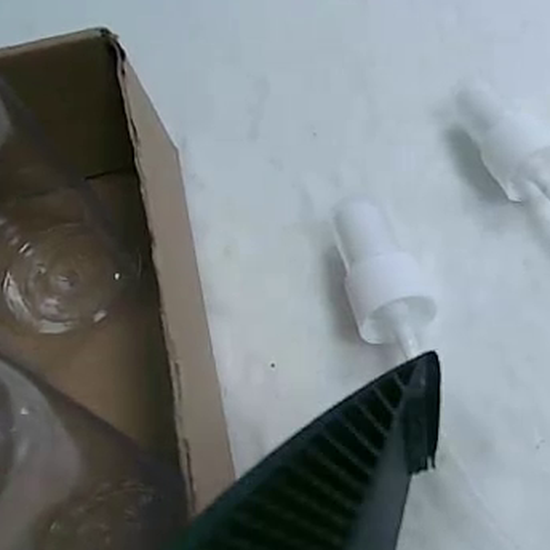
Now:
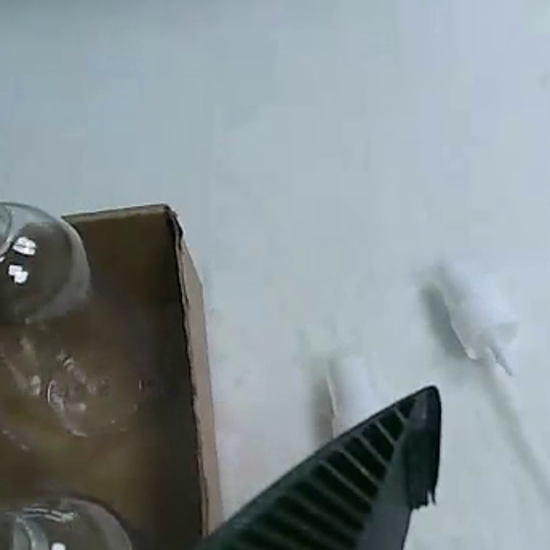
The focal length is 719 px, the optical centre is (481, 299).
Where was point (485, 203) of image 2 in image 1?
[510, 21]
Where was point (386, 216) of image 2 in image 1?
[389, 49]
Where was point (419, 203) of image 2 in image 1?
[429, 30]
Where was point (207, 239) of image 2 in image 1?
[177, 97]
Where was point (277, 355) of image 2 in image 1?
[272, 219]
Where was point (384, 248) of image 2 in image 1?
[391, 85]
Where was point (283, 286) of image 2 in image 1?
[273, 141]
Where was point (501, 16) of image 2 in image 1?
out of view
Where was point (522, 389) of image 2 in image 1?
out of view
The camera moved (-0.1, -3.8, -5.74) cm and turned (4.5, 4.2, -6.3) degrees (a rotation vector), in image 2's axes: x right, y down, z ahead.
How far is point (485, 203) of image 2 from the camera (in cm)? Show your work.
In image 1: (510, 21)
Lens distortion: small
Corrected for the turn = (510, 21) rotated by (-4.5, -4.2, 6.3) degrees = (484, 86)
Parallax in y = 86 - 203 = -117 px
Pixels from centre = 86 - 299 = -213 px
Depth = (focal length * move down - pixels from centre * move ahead) / parallax = (719 * (-3.8) - (-213) * (-5.74)) / (-117) = (-2732.2 - 1222.62) / (-117) = -3954.82 / (-117) = 33.8 cm
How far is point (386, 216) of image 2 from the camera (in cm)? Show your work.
In image 1: (389, 49)
Lens distortion: small
Corrected for the turn = (389, 49) rotated by (-4.5, -4.2, 6.3) degrees = (363, 97)
Parallax in y = 97 - 216 = -119 px
Pixels from centre = 97 - 299 = -202 px
Depth = (focal length * move down - pixels from centre * move ahead) / parallax = (719 * (-3.8) - (-202) * (-5.74)) / (-119) = (-2732.2 - 1159.48) / (-119) = -3891.68 / (-119) = 32.7 cm
